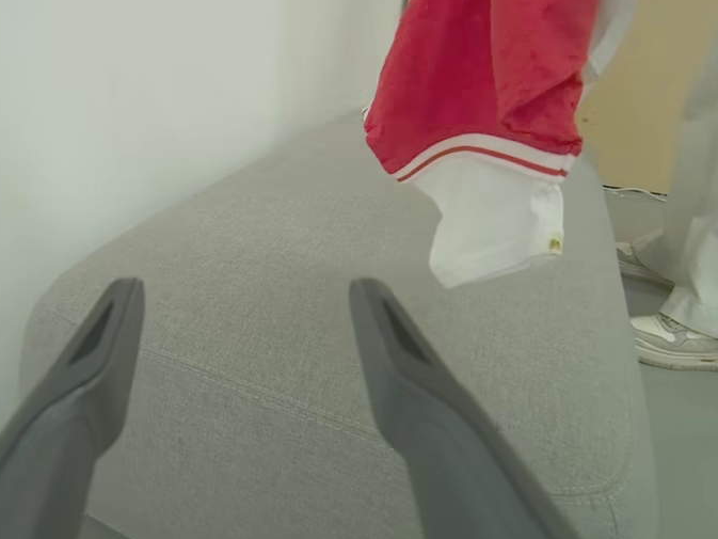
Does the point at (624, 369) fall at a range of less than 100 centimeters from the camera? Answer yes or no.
yes
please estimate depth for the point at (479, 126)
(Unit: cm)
34.7 centimeters
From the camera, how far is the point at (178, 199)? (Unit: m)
0.798 meters
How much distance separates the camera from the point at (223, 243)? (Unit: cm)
50.3 centimeters
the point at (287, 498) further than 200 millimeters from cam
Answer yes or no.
yes
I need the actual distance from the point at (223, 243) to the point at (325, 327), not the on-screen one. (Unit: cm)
15.5 centimeters
